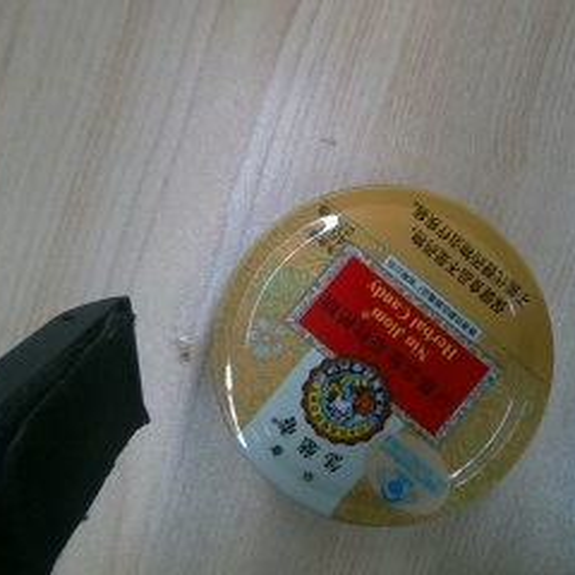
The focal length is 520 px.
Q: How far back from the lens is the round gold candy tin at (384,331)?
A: Maybe 10.4 centimeters.
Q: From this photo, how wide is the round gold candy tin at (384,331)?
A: Something like 6.8 centimeters.
